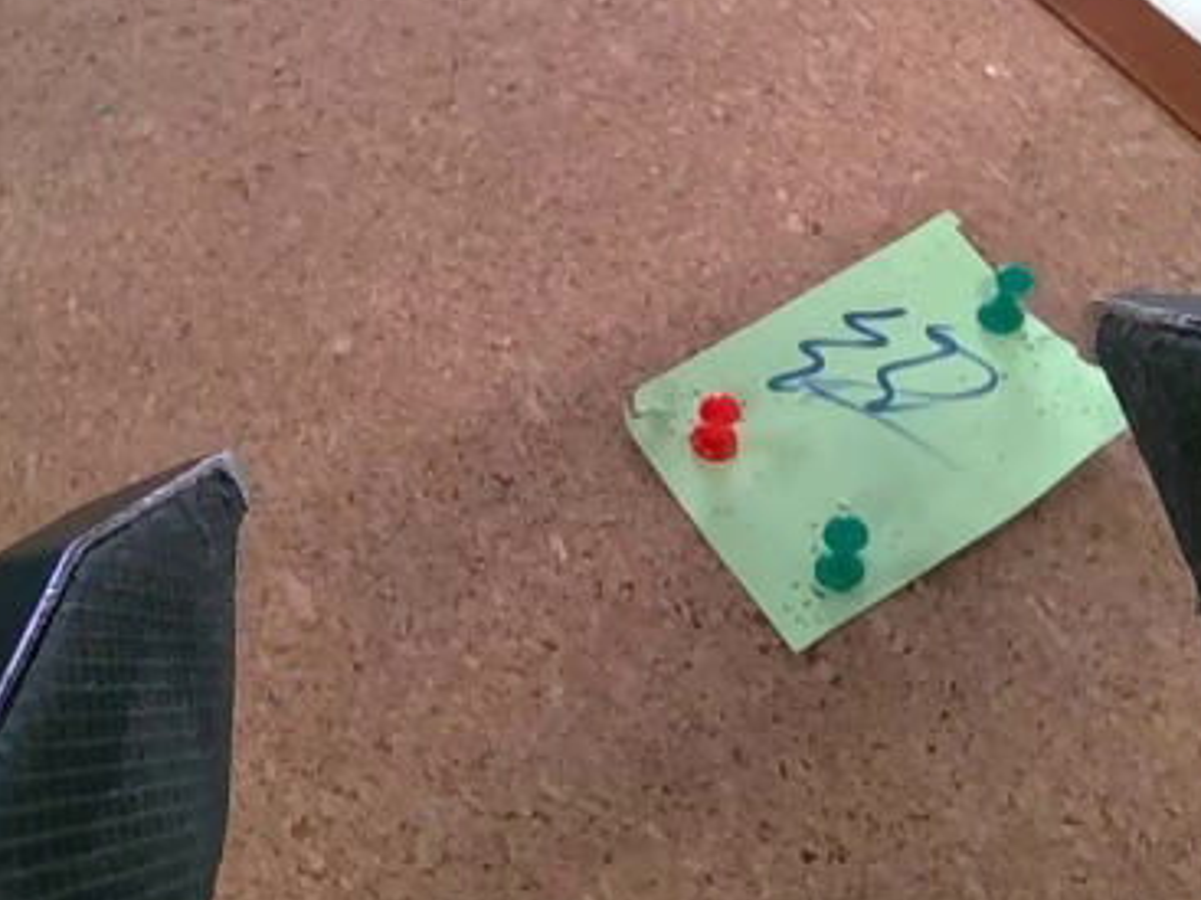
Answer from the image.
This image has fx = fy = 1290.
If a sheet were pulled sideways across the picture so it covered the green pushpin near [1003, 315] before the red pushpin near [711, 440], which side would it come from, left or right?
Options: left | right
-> right
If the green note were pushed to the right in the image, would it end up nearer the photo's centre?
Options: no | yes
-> no
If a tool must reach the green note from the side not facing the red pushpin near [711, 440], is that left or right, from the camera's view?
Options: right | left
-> right
